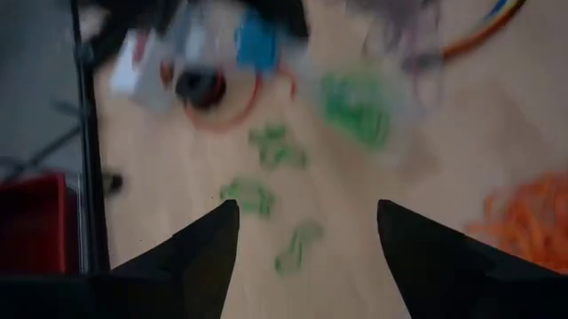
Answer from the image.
Q1. Say the depth of point [292, 204]. In inches, please. Return JSON.
A1. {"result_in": 13}

Q2. From the camera's point of view, how much farther is point [93, 123] than point [519, 296] (inches)? Return JSON.
A2. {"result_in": 19}

Q3. Order point [327, 70] and point [523, 212] by distance to the camera: which is closest? Return JSON.
A3. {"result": "point [523, 212]"}

